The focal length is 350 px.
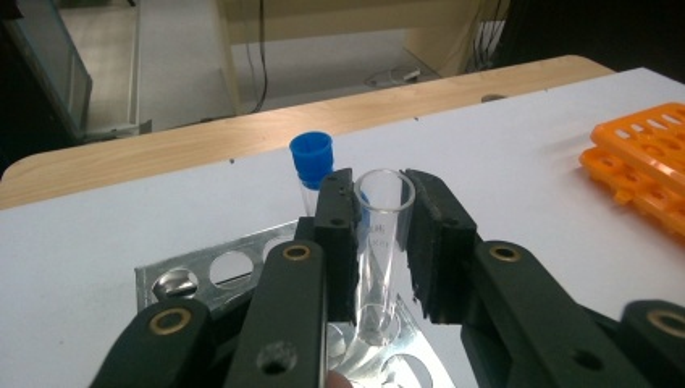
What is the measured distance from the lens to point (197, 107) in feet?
5.501

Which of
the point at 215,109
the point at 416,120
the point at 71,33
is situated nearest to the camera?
the point at 416,120

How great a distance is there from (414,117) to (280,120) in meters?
0.161

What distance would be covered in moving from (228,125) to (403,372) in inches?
13.80

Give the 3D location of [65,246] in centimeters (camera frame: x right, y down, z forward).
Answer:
(-19.5, 3.7, 24.5)

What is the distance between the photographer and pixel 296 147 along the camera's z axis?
0.127m

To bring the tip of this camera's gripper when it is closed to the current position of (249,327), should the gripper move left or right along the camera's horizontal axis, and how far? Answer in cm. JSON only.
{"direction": "left", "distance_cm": 2.4}

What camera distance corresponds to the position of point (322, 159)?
0.127 metres

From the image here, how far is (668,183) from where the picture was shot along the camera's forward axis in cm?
26.0

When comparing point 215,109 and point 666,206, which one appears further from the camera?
point 215,109

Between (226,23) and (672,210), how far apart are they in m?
1.444

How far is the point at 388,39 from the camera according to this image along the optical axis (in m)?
2.364

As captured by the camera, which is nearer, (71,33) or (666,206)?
(666,206)

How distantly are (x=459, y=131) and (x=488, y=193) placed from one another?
0.093 metres

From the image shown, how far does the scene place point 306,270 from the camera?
0.066 metres

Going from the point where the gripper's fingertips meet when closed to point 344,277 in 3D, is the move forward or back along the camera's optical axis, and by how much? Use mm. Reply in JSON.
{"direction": "back", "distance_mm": 30}

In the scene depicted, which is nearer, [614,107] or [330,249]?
[330,249]

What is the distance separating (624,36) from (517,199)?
1.165 metres

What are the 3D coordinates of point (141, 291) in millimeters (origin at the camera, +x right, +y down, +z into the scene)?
(-82, 40, 142)

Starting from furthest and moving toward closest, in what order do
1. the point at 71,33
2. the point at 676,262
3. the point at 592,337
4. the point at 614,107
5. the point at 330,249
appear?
the point at 71,33 → the point at 614,107 → the point at 676,262 → the point at 330,249 → the point at 592,337

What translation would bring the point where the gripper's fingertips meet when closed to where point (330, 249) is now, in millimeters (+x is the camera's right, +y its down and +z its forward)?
(-13, 11, -32)

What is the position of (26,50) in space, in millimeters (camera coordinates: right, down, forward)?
(-931, -422, 1028)

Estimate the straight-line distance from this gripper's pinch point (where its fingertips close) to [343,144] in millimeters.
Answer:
241

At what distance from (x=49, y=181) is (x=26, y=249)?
0.106 metres

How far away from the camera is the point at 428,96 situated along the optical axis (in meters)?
0.466

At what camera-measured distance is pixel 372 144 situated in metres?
0.349

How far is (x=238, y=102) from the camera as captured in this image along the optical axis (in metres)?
1.595
